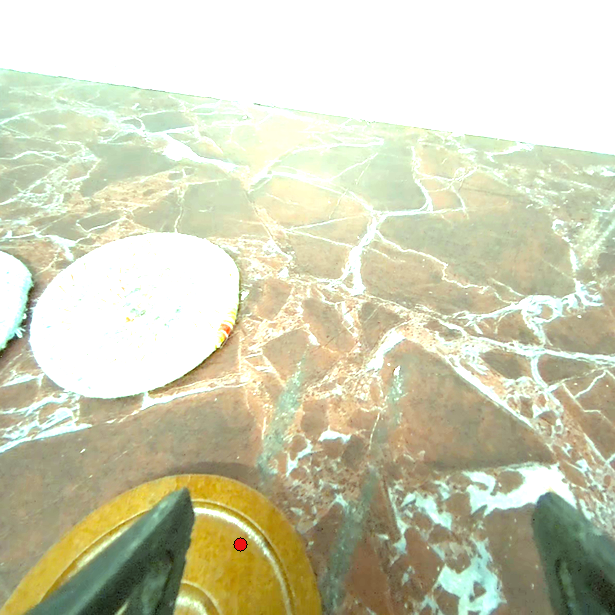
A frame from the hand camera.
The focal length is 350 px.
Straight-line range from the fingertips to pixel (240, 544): 0.06 metres.
